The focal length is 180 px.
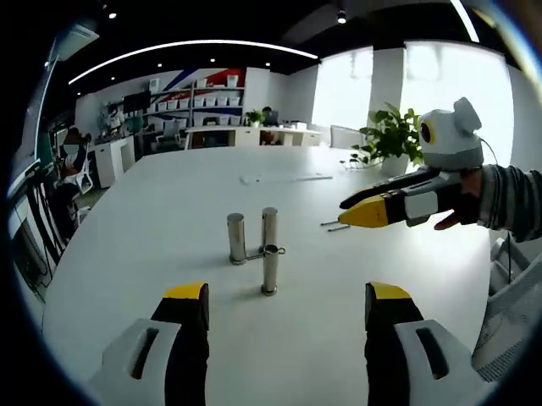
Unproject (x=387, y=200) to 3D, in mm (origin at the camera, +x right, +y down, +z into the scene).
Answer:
(93, -5, 140)

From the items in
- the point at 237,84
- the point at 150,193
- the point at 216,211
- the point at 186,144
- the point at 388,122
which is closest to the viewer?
the point at 216,211

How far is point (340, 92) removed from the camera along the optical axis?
125.34 inches

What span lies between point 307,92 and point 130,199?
502.1cm

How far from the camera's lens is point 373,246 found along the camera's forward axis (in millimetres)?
269

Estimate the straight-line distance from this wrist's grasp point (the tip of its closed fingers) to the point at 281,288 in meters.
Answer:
0.082

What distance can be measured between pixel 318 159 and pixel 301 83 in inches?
191.69

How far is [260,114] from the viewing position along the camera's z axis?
298.1 centimetres

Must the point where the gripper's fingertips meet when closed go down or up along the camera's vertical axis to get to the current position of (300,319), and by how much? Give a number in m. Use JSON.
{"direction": "down", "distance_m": 0.055}

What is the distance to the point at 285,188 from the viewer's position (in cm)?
45.7

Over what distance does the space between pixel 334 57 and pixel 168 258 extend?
4.769 m

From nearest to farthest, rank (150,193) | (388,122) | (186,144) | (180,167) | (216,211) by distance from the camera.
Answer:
1. (216,211)
2. (150,193)
3. (180,167)
4. (388,122)
5. (186,144)

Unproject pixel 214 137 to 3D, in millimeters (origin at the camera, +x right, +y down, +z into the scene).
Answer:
(-1832, -1884, 4366)

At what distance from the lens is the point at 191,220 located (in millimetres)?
289

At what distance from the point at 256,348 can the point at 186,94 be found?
5.726 m

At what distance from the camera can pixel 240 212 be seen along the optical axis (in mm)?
330

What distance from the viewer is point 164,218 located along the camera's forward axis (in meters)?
0.281

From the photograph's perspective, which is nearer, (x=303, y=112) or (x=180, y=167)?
(x=180, y=167)

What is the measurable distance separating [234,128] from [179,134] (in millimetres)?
2285

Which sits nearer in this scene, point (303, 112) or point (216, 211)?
point (216, 211)

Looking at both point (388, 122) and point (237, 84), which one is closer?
point (388, 122)

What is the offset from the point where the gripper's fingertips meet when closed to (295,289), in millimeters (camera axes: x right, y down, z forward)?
(11, 36, 74)

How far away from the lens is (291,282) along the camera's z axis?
0.650 feet

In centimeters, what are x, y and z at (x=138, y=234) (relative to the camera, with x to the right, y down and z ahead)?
(-24.3, 4.7, 22.9)

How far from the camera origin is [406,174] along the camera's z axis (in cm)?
17.9

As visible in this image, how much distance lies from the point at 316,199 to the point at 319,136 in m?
3.214

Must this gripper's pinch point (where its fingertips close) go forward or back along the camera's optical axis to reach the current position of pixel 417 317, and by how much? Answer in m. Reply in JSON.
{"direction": "back", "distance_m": 0.061}
